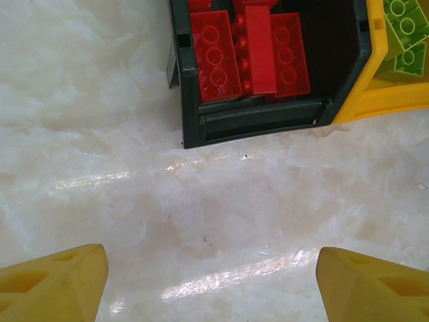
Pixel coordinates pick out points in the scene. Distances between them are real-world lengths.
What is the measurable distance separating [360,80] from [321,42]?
41 millimetres

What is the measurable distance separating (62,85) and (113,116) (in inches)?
1.68

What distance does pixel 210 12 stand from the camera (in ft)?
0.628

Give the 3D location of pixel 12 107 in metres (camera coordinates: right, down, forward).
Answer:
(-0.144, -0.041, 0.190)

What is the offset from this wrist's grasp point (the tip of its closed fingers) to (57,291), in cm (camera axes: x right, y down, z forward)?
(-3.9, -0.2, -2.8)

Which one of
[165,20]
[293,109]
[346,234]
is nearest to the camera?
[293,109]

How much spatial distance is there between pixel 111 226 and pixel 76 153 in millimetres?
62

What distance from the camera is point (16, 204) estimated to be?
19.2 cm

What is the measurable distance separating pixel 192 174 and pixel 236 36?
0.113 meters

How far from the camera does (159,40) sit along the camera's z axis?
211 millimetres

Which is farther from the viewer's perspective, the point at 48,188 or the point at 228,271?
the point at 228,271

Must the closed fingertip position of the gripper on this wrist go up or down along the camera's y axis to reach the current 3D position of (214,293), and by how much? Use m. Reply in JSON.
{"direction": "down", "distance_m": 0.078}

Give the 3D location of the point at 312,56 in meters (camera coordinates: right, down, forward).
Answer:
(0.080, -0.083, 0.204)

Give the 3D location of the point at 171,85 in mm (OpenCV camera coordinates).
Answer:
(-30, -61, 211)

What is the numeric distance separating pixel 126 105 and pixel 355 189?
224 mm

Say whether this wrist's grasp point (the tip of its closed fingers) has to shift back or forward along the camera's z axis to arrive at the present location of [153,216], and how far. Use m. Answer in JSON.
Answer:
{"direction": "forward", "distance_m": 0.120}

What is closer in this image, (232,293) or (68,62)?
(68,62)

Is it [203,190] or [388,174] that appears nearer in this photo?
[203,190]

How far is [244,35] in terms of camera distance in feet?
0.634

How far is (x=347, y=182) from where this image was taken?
0.825 feet

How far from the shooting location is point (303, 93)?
21.1 centimetres

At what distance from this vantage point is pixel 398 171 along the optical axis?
26.4cm

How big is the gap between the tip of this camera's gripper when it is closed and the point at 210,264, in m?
0.141

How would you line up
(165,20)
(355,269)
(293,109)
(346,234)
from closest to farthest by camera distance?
(355,269)
(293,109)
(165,20)
(346,234)

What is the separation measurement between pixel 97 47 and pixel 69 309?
18.9 cm

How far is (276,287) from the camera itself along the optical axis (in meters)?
0.238

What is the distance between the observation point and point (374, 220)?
25.9cm
